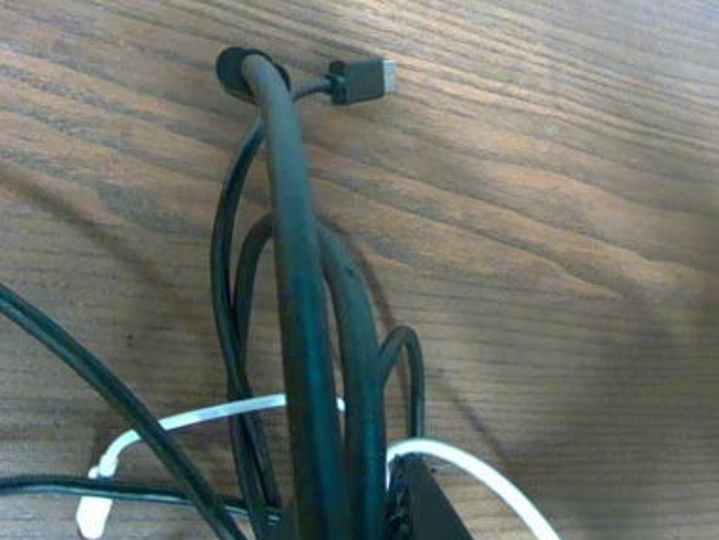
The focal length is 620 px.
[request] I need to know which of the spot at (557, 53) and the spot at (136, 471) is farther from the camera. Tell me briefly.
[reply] The spot at (557, 53) sits farther back.
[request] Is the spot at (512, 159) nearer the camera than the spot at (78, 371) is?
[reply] no
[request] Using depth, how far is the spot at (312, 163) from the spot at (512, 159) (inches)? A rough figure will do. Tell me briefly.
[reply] My estimate is 4 inches.
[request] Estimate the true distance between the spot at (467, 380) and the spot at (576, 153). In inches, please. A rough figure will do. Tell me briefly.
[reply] Somewhere around 5 inches.
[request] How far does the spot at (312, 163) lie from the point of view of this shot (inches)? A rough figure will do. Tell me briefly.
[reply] 9 inches.
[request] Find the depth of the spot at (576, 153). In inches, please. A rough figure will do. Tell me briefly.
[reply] Roughly 11 inches from the viewpoint.
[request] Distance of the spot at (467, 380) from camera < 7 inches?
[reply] no
